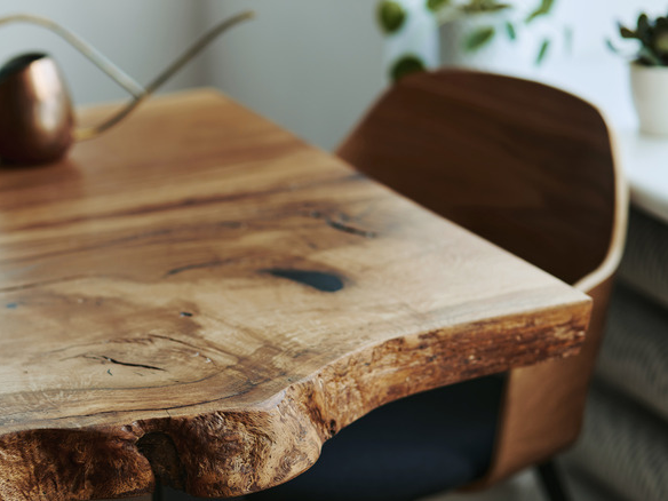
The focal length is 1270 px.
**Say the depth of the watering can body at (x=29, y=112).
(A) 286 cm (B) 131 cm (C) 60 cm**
B

